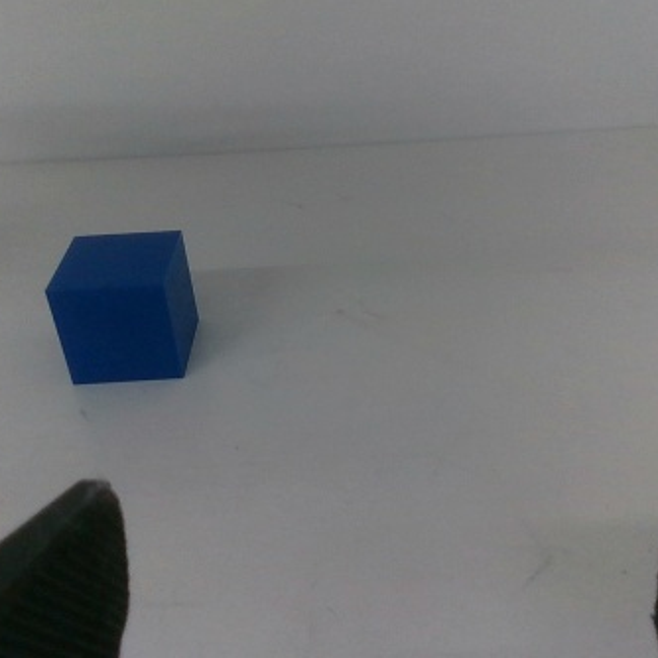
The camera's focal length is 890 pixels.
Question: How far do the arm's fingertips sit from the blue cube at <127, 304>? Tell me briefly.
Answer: The distance from the fingertips to the blue cube at <127, 304> is 11.2 inches.

